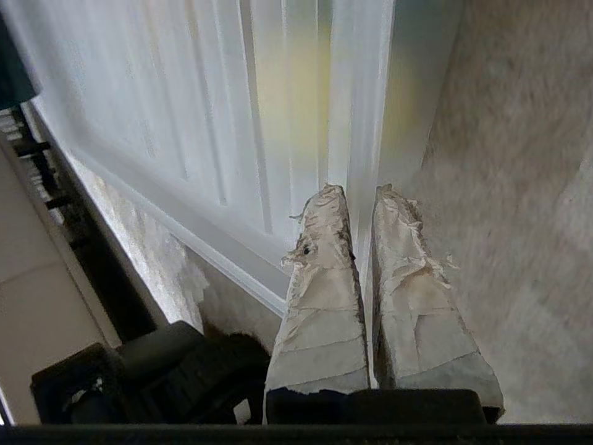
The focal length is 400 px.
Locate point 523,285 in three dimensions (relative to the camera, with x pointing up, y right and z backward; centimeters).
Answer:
(-2.9, 10.4, -17.4)

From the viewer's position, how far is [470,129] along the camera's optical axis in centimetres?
16.9

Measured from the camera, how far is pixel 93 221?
152.3cm

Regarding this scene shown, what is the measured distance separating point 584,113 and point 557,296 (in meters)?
0.078

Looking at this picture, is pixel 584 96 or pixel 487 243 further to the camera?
pixel 487 243

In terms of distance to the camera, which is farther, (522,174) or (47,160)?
(47,160)

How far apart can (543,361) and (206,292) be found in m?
0.521

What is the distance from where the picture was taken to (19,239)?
1124 mm

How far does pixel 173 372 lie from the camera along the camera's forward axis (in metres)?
0.510

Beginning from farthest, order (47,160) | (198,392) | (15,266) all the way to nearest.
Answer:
(47,160) → (15,266) → (198,392)

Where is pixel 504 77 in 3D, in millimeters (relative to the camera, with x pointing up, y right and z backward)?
(56, 81, -149)

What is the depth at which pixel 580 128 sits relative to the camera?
0.133 meters

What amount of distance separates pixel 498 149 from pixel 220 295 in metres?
0.476

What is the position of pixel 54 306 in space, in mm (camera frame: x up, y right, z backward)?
(-211, -609, -1040)

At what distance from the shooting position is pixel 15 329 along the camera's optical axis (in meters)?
0.989

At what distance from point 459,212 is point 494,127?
0.150 ft

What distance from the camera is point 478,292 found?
19.7cm

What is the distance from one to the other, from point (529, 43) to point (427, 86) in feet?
0.145

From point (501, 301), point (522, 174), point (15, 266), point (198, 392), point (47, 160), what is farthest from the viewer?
point (47, 160)

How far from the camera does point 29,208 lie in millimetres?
1180

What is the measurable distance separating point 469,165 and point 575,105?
4.9 centimetres

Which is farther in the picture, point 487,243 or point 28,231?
point 28,231

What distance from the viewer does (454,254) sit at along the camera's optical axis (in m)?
0.199
